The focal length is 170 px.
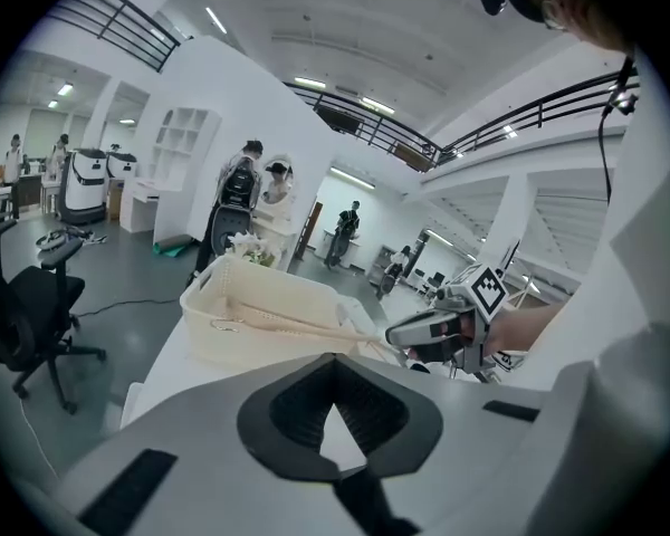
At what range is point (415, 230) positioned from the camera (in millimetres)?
4555

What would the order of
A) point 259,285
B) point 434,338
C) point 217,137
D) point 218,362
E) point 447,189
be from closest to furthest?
1. point 434,338
2. point 218,362
3. point 259,285
4. point 217,137
5. point 447,189

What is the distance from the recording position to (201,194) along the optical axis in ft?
6.20

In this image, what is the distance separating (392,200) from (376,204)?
1.525ft

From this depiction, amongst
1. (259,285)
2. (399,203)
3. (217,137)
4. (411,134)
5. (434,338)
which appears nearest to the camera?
(434,338)

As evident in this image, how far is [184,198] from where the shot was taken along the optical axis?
172.9 centimetres

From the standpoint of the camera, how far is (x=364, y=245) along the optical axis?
454.4cm

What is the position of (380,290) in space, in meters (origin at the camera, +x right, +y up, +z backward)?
(1.021, -0.516, -3.719)

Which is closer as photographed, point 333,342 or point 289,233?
point 333,342

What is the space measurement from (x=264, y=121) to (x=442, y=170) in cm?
285.3

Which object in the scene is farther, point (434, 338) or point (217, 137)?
point (217, 137)

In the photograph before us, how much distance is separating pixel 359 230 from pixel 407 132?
2.73 meters

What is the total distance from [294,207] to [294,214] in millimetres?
98

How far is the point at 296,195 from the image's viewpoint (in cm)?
198.3

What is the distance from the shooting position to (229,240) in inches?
19.36

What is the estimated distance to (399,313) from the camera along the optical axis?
3237 millimetres

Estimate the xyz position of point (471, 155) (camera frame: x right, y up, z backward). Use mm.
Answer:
(1846, 1522, -1678)

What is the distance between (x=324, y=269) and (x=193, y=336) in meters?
3.50

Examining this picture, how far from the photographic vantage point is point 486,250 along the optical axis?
1.30 m

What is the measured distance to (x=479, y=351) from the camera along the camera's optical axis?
19.1 centimetres

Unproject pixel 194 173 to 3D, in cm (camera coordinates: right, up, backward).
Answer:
(-189.1, 130.1, -171.7)

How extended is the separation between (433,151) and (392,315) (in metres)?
3.82

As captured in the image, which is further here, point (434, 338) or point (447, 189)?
point (447, 189)
